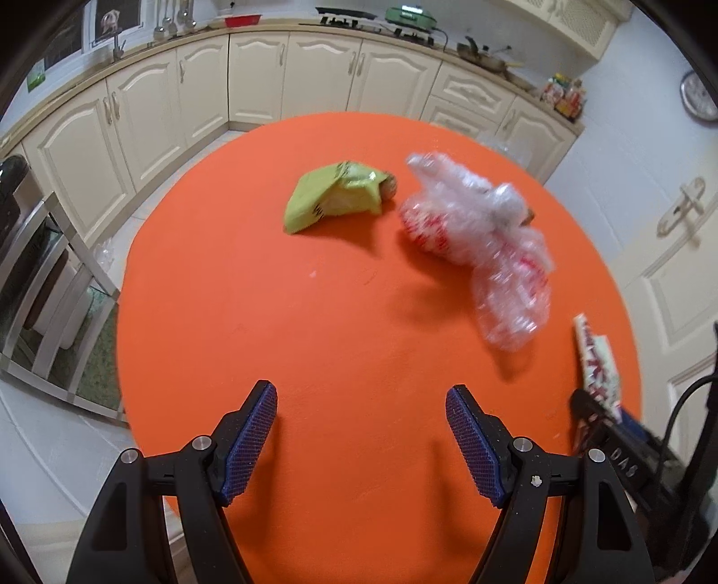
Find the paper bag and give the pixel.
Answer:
(599, 364)

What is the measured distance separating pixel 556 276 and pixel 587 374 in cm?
14.8

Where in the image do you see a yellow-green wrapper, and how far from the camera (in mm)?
(332, 198), 220 mm

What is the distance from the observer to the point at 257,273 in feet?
0.654

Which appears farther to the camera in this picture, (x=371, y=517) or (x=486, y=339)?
(x=486, y=339)

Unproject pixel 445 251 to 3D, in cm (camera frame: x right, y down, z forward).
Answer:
(6.8, -5.0, 22.0)

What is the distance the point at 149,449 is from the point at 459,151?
20.36 inches

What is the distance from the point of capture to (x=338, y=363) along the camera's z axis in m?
0.178

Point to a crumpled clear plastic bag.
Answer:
[485,243]

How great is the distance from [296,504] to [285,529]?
17 millimetres

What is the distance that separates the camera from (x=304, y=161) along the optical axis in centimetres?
28.3

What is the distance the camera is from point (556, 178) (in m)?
1.172

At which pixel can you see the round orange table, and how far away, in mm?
[314, 315], 192 mm

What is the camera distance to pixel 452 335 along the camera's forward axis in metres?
0.205

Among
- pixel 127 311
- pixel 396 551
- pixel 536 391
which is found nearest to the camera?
pixel 396 551

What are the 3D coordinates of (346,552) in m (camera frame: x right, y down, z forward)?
(-0.009, 0.131, 0.116)

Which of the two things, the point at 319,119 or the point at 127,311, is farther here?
the point at 319,119

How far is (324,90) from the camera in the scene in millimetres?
1224

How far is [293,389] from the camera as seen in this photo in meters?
0.163

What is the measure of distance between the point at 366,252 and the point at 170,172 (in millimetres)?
1685

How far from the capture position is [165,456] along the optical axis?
7.0cm
